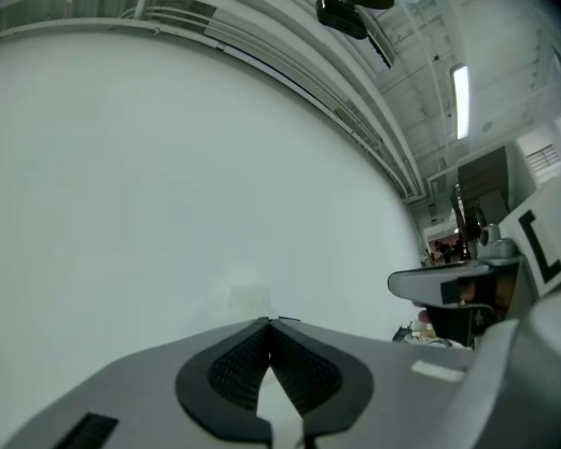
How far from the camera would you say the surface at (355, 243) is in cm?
88.2 cm
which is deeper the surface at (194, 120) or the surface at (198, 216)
the surface at (194, 120)
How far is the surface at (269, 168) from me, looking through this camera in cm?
61.6 cm
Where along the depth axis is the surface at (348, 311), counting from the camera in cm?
65.1 cm
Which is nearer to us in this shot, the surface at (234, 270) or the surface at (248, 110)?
the surface at (234, 270)
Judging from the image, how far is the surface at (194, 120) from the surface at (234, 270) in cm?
52.4 cm
